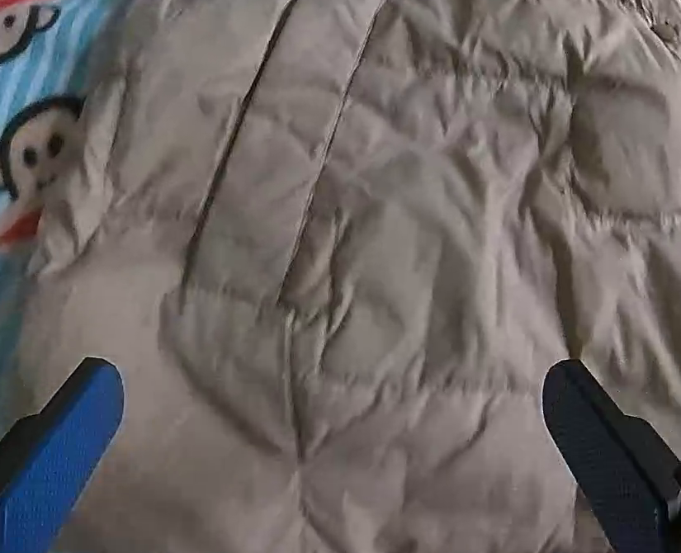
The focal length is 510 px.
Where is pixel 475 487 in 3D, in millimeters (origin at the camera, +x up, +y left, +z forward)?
(-72, -45, 158)

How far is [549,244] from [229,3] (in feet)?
0.551

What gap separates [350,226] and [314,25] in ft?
0.303

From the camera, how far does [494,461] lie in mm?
161

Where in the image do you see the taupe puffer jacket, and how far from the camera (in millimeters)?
(451,147), 193 millimeters

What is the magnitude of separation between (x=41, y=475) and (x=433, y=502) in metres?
0.125

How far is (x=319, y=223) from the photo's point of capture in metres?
0.180

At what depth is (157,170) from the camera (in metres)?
0.184

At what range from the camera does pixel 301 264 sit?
6.91 inches

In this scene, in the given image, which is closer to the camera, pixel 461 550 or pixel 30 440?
pixel 30 440

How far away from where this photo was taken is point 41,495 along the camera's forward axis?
0.071 metres

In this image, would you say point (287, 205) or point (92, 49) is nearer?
point (287, 205)

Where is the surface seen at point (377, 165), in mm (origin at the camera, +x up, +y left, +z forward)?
(42, -14, 188)

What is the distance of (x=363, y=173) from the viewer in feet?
0.611

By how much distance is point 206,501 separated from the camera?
150 mm

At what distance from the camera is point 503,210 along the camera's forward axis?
0.186 metres

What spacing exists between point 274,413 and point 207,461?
2.7 centimetres

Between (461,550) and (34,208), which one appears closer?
(461,550)
